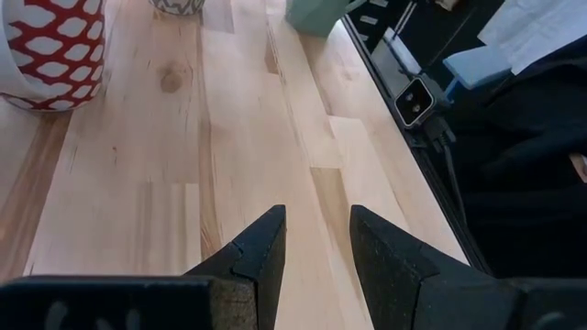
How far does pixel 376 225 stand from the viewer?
0.284 ft

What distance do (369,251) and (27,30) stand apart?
199 mm

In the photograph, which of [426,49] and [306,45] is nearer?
[306,45]

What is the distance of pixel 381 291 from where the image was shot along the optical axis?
78mm

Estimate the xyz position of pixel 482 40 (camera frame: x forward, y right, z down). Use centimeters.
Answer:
(212.1, 135.2, -91.8)

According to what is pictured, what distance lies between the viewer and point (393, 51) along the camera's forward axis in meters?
2.616

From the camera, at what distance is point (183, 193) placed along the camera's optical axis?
206mm

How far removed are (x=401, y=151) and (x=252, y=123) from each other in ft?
0.539

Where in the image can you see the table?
(229,165)

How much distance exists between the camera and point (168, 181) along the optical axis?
8.16 inches

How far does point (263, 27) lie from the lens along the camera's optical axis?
379 millimetres

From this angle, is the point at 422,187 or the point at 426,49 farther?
the point at 426,49

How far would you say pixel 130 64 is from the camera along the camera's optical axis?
26.1cm

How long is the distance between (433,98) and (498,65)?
1.845 feet

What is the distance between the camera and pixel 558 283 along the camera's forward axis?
3.6 cm

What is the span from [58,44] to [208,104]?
0.115 metres

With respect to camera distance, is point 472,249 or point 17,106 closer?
point 17,106

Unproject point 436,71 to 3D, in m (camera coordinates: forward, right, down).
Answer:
(2.503, 1.192, -0.822)
